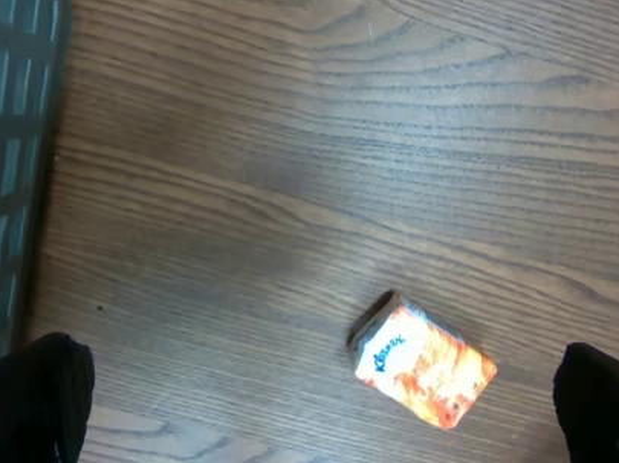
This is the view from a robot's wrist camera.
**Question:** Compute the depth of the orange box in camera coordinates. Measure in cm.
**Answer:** 29.4 centimeters or so.

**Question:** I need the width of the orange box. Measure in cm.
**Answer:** Around 5.1 centimeters across.

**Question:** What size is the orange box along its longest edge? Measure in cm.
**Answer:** Around 8.1 centimeters, longest side.

